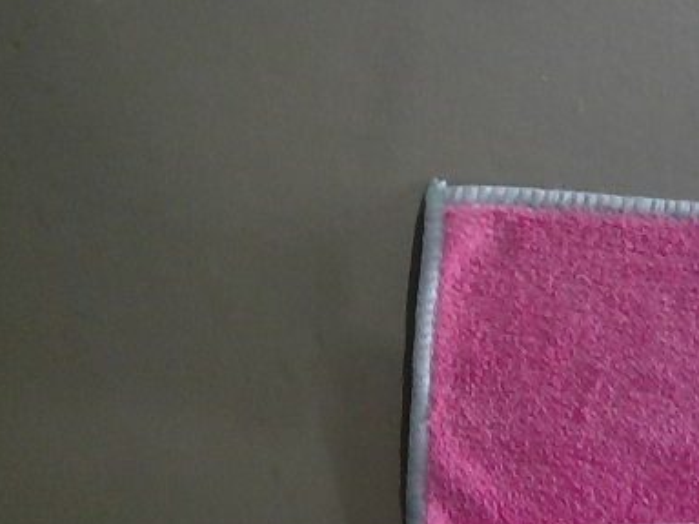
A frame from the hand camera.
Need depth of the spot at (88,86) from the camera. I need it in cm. That's 26.0cm.
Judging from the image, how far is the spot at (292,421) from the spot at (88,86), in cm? About 11.7cm.
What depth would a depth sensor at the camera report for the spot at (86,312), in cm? That's 25.6cm.
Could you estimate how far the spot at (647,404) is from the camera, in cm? It's roughly 25.3cm from the lens.
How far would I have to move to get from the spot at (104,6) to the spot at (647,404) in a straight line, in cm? I get 20.4cm.
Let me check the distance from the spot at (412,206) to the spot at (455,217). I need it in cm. About 1.4cm, straight-line.
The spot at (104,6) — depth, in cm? The camera is 26.1cm from the spot at (104,6).
